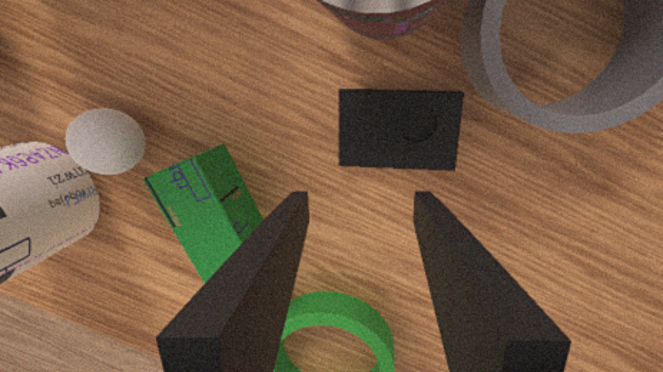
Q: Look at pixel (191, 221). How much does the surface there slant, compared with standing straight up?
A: 90°
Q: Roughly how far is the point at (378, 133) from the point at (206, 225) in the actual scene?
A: 4.5 in
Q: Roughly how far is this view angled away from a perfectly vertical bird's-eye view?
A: 21°
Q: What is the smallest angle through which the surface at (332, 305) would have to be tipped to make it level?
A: 90°
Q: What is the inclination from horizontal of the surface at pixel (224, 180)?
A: 90°
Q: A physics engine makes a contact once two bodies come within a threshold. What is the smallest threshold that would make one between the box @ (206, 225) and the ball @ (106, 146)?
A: 0.6 in
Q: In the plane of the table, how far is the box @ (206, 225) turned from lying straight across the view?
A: 67°
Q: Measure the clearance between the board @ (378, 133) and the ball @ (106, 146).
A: 4.7 in
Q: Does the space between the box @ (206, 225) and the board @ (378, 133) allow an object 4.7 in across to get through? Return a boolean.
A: false
